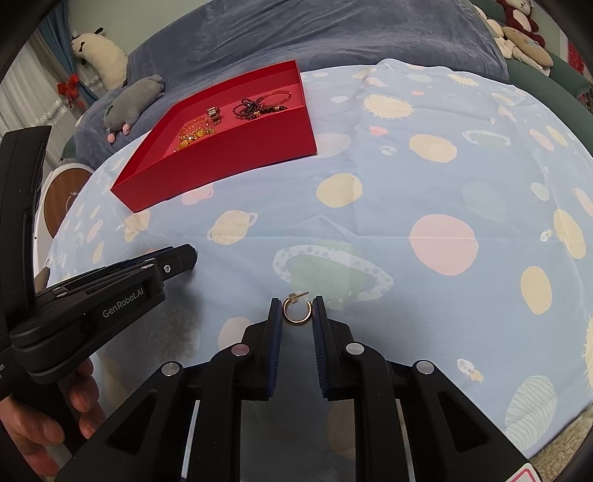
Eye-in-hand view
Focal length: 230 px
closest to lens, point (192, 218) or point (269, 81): point (192, 218)
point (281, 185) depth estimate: 18.5 centimeters
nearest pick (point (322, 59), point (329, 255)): point (329, 255)
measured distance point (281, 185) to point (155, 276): 12.5 centimeters
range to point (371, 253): 13.4 centimeters
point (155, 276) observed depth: 9.4 centimeters
